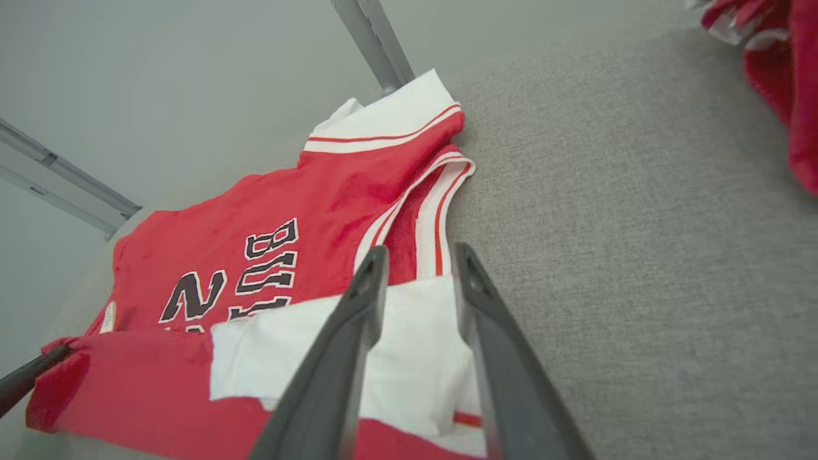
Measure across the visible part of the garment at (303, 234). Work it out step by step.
True size ≈ 37.8 cm
Edges: (89, 435), (450, 97)
Apparent size = √((450 − 89)² + (435 − 97)²) = 495 px
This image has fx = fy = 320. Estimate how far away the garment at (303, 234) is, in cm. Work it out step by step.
Distance = focal length × true size / apparent size = 320 × 37.8 / 495 = 24.4 cm
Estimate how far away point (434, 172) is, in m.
0.21
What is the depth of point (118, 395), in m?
0.22
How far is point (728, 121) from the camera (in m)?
0.15
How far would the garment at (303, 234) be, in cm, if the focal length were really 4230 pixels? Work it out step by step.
Distance = focal length × true size / apparent size = 4230 × 37.8 / 495 = 323.0 cm
